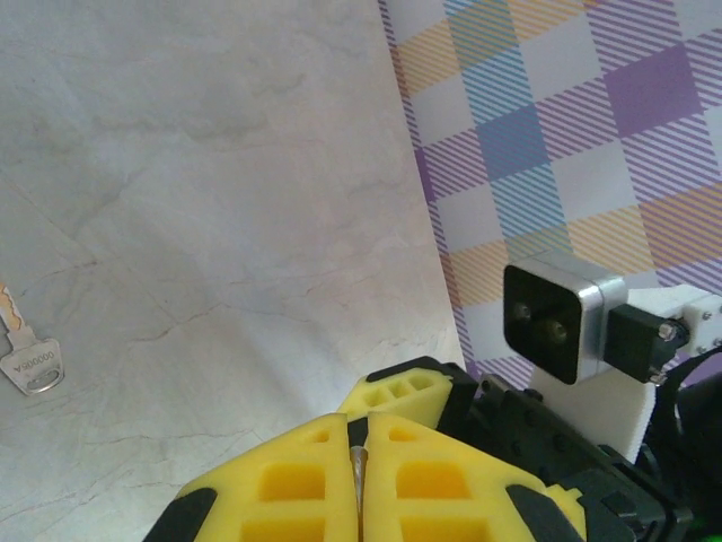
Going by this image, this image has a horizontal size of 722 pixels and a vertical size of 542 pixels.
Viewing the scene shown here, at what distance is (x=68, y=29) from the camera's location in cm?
24.7

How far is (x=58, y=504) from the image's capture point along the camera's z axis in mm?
195

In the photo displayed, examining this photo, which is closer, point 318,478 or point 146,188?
point 318,478

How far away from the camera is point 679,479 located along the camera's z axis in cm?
19.7

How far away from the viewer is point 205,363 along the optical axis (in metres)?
0.27

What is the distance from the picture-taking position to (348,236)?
1.457 ft

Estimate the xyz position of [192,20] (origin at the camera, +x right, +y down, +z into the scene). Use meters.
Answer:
(-0.122, -0.188, 0.329)

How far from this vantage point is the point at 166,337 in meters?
0.26

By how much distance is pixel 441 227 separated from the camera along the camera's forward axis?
71.1 centimetres

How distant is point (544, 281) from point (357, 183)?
33.6cm

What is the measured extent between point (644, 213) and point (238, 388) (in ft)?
1.80

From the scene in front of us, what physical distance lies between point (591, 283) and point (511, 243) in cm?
52.4

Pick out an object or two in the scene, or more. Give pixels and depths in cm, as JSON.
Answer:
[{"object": "silver key", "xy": [29, 364], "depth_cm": 19.6}]

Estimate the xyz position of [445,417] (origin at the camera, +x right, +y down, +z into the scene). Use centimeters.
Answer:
(4.1, 6.5, 19.9)

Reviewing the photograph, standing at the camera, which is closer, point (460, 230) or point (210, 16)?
point (210, 16)

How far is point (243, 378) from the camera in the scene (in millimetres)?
295

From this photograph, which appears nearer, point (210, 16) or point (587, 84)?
point (210, 16)

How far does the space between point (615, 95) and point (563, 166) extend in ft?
0.35
